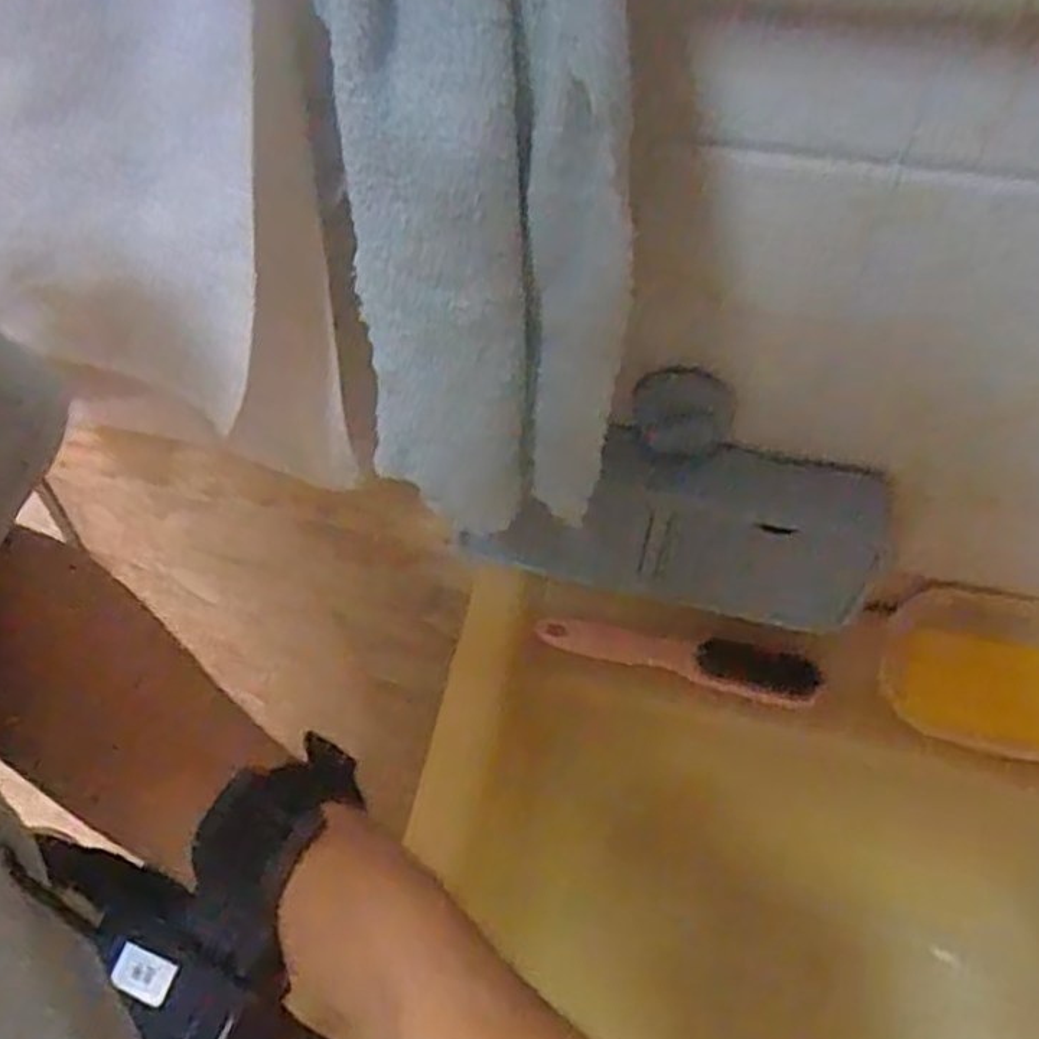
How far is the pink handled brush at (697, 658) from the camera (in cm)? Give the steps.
Edge pixels: (539, 623), (822, 688)
Real span parallel to the image plane: about 20.0 cm
Span in the image = sqrt((822 - 539)^2 + (688 - 623)^2) = 290 px
Focal length: about 970 px
Distance from the camera = focal length * real span / span in the image = 970 * 20.0 / 290 = 66.9 cm
